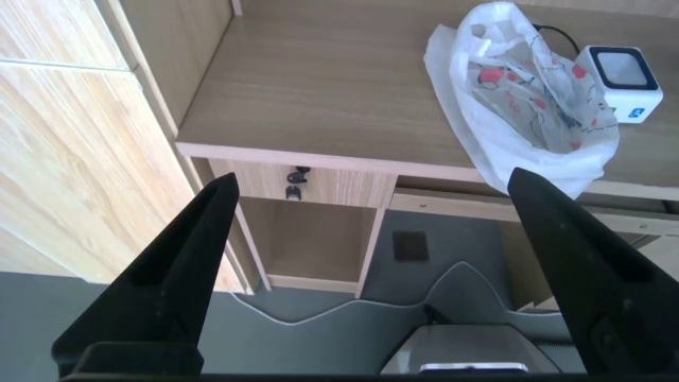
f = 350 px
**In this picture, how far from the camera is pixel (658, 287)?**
0.077 m

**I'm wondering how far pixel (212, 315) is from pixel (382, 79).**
0.843 m

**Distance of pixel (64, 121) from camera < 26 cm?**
Nope

